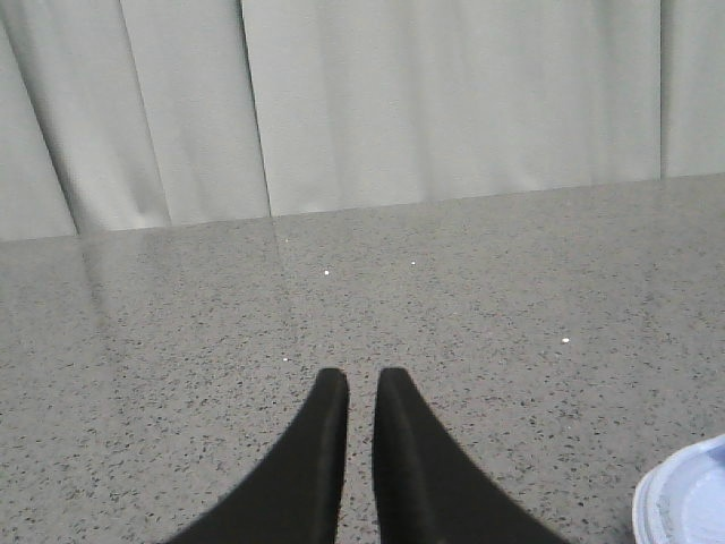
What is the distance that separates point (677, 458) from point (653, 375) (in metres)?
0.098

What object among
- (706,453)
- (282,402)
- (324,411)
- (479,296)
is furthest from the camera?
(479,296)

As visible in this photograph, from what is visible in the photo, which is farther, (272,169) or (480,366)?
(272,169)

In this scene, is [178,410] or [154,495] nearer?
[154,495]

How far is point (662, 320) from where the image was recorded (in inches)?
13.12

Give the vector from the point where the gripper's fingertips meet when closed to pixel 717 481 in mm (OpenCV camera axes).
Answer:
(123, 47, 78)

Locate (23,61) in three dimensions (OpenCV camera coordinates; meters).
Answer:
(-0.340, -0.188, 0.564)

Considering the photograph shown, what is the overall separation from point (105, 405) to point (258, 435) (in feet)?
0.334

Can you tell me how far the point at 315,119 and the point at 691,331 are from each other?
0.415 metres

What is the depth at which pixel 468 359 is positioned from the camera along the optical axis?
0.315 metres

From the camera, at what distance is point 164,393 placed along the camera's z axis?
0.319 meters

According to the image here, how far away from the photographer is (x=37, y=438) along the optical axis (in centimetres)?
29.3

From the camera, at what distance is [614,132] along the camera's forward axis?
59.1 cm

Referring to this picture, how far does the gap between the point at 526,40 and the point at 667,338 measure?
362mm

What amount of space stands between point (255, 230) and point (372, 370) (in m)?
0.319

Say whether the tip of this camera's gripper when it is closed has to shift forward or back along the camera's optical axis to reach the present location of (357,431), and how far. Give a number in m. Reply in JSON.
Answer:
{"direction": "forward", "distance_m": 0.151}

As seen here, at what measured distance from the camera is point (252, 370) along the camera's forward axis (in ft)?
1.090

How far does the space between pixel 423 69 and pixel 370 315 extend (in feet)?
1.014

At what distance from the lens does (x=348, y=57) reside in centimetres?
58.1

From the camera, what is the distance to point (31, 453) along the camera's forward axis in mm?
280

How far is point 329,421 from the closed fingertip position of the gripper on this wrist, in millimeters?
28

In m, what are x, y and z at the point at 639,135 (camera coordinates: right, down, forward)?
(0.289, -0.119, 0.590)

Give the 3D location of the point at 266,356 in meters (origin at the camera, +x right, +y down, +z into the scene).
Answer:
(-0.060, 0.066, 0.345)

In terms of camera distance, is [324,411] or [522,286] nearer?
[324,411]

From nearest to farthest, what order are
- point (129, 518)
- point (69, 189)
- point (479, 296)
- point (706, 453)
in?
point (706, 453), point (129, 518), point (479, 296), point (69, 189)

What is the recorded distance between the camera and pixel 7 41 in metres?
0.539

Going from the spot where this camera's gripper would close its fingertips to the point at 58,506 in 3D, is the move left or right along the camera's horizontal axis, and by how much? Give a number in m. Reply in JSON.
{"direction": "left", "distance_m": 0.131}
